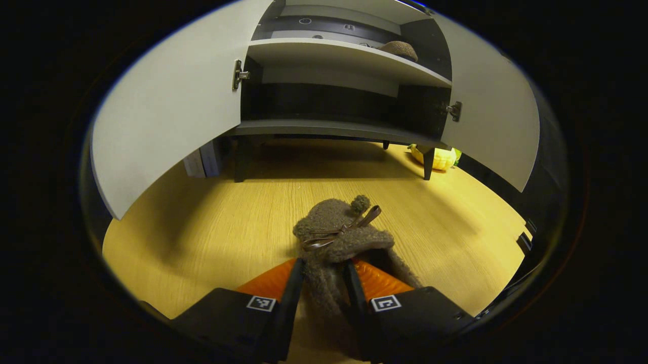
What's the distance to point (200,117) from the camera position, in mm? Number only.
115
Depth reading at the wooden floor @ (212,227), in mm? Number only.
191
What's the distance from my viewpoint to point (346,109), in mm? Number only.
487
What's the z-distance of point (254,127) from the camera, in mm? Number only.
233
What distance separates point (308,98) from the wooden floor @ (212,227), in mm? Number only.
479
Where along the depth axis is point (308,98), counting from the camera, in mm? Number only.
450
